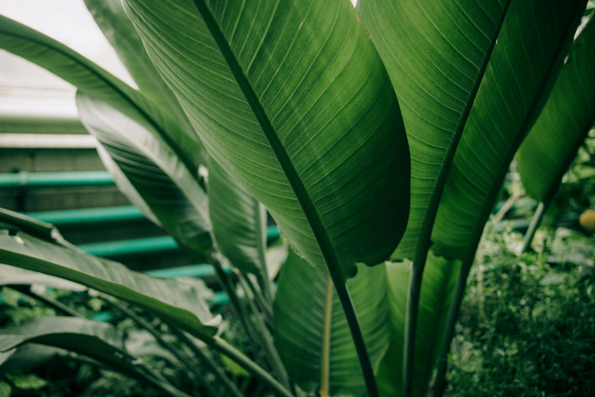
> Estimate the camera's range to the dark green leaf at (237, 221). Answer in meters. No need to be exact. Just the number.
0.87
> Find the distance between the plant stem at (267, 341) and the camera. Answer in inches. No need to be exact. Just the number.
42
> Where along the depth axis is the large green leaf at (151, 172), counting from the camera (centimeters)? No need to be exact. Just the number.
96
